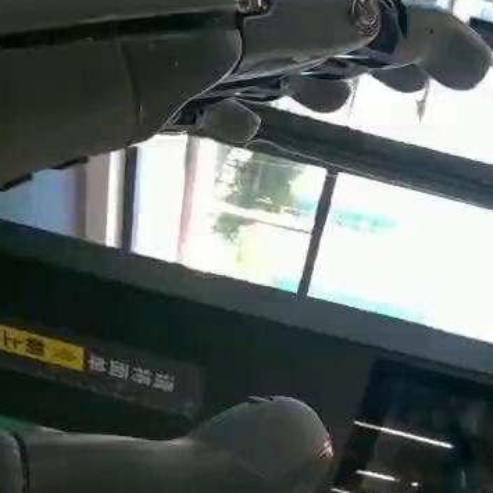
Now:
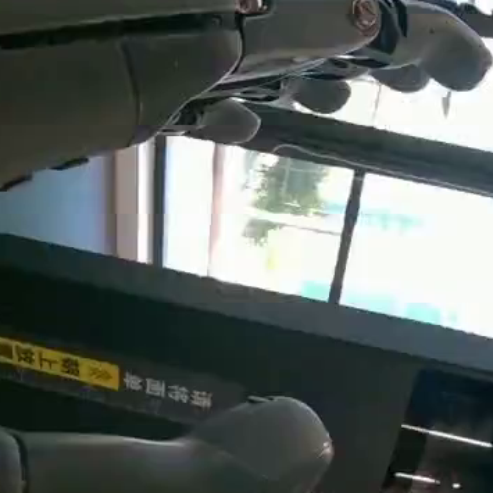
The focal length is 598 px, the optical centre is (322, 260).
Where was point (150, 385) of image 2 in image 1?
[114, 367]
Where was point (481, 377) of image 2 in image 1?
[434, 368]
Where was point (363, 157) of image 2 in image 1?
[338, 157]
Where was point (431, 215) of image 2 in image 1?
[401, 217]
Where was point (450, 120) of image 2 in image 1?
[425, 123]
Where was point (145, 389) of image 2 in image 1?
[108, 371]
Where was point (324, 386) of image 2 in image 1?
[284, 373]
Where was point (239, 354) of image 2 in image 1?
[203, 339]
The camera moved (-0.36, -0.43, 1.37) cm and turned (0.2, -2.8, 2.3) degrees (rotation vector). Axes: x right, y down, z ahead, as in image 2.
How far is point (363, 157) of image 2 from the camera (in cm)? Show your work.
Match in image 1: (338, 157)
Lens distortion: small
With the camera's turn undone = (338, 157) rotated by (-0.2, 2.8, -2.3) degrees = (363, 158)
Parallax in y = 158 - 157 = 1 px, too small to triangulate
Depth ~ 240.9 cm
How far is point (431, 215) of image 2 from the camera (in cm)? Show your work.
Match in image 1: (401, 217)
Lens distortion: small
With the camera's turn undone = (401, 217) rotated by (-0.2, 2.8, -2.3) degrees = (429, 215)
Parallax in x = 429 - 431 = -2 px, too small to triangulate
Depth ~ 246.3 cm
